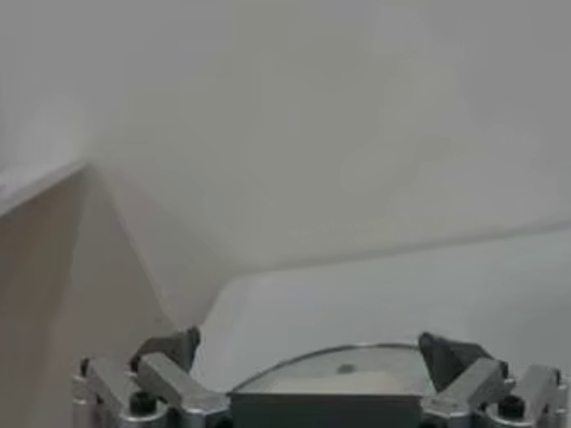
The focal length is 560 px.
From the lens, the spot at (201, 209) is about 76.8 centimeters away.
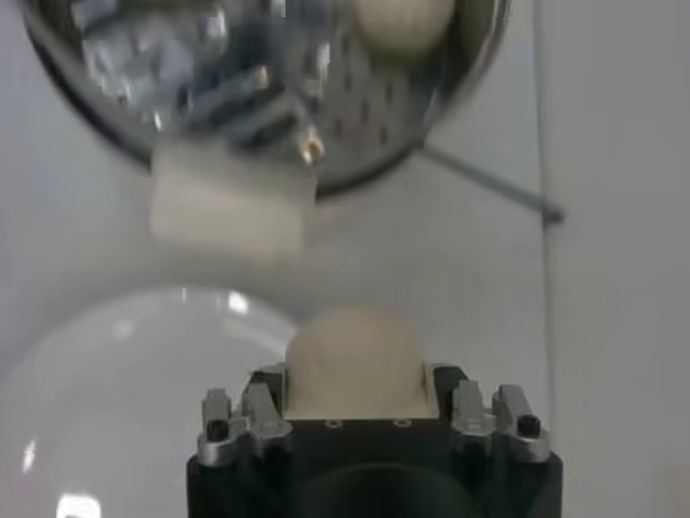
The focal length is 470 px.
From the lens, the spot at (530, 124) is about 55.5 centimeters away.
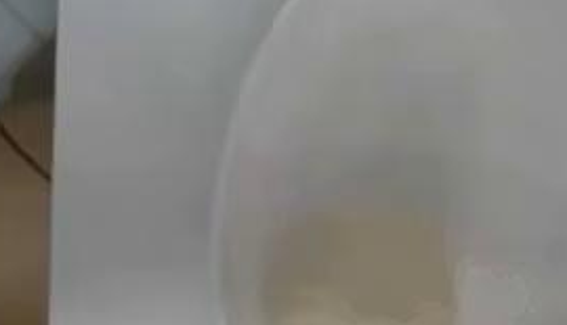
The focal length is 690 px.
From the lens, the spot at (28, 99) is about 101.1 centimeters away.
